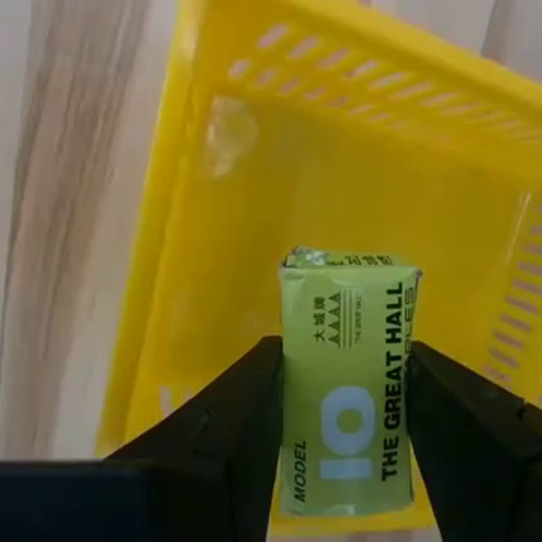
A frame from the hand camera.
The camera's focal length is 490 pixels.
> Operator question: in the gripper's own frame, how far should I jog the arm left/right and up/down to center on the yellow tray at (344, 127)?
right 6 mm, up 46 mm
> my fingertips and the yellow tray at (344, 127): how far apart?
106 mm
